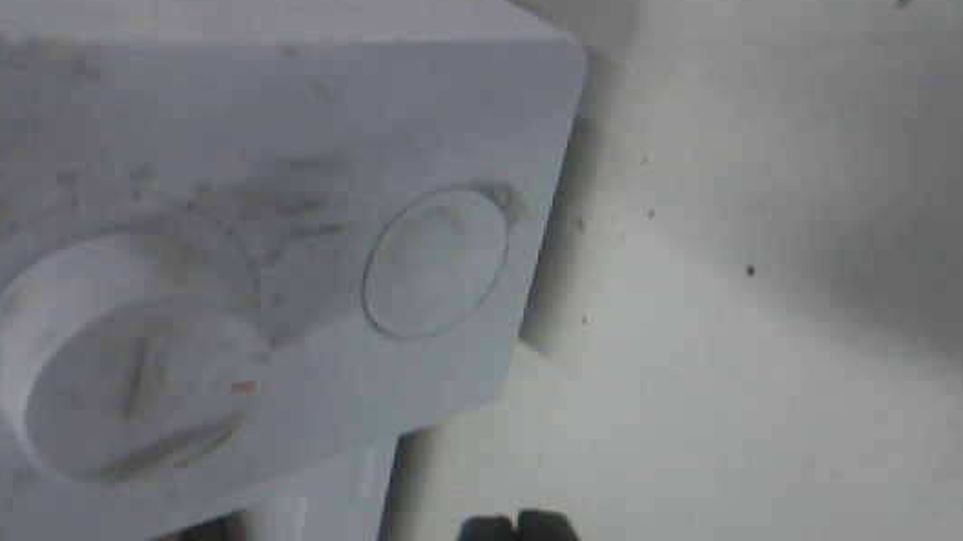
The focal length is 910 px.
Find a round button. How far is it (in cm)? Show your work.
Position in the image: (438, 263)
Edge pixels: (374, 324), (495, 203)
Size in the image = sqrt((495 - 374)^2 + (324 - 203)^2) = 171 px
Actual size: about 3.4 cm
Depth = focal length * actual size / size in the image = 910 * 3.4 / 171 = 18.1 cm
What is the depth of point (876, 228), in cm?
15.8
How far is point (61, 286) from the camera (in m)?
0.124
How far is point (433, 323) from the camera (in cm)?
19.0
